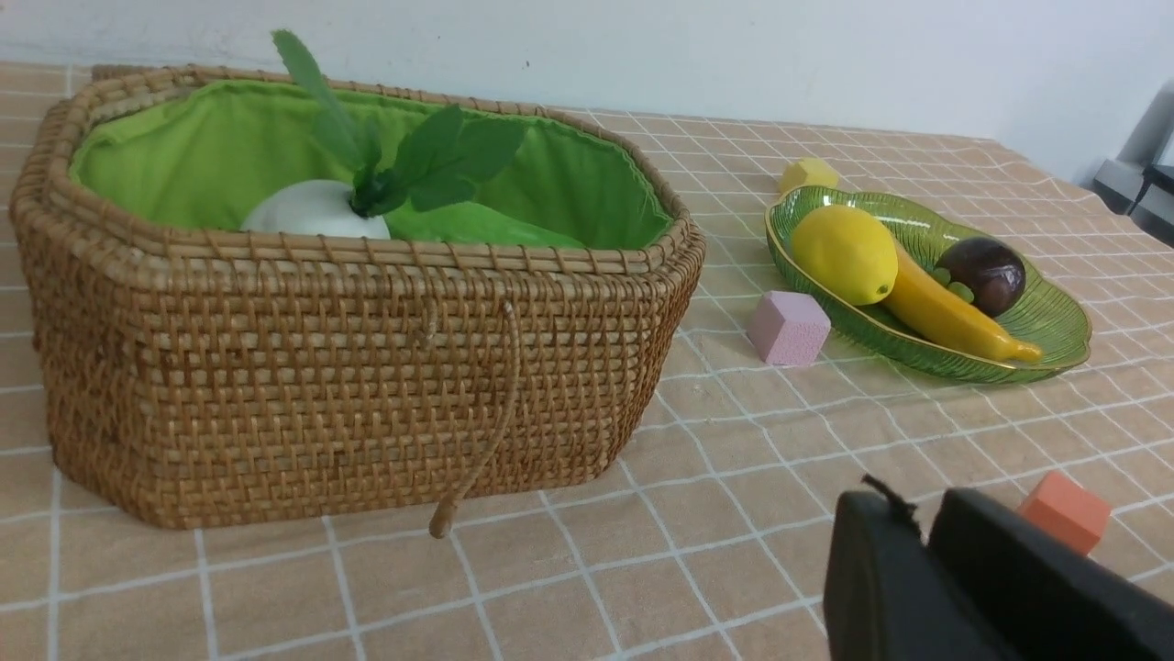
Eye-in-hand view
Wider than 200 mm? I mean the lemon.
No

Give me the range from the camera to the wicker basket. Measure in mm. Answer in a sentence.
I'd say 302 mm.

